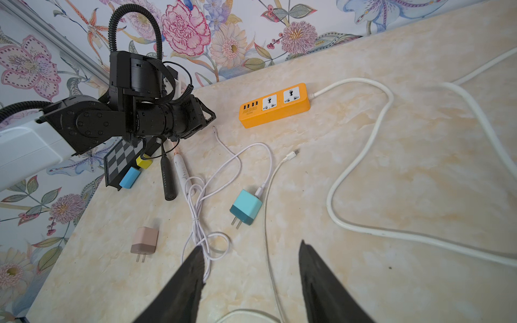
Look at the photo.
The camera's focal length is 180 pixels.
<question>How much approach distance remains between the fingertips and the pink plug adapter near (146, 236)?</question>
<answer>208 mm.</answer>
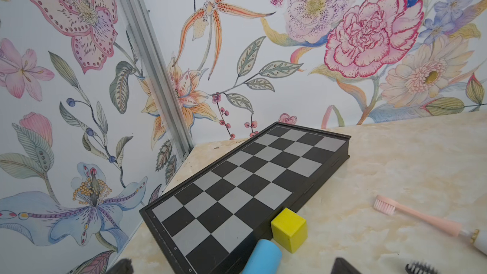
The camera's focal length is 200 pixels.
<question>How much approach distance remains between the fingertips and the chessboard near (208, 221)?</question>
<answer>129 mm.</answer>
